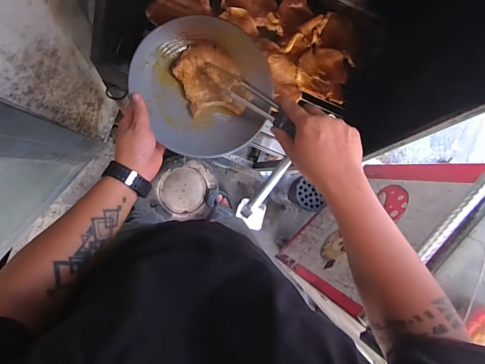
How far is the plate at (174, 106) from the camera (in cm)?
56.3
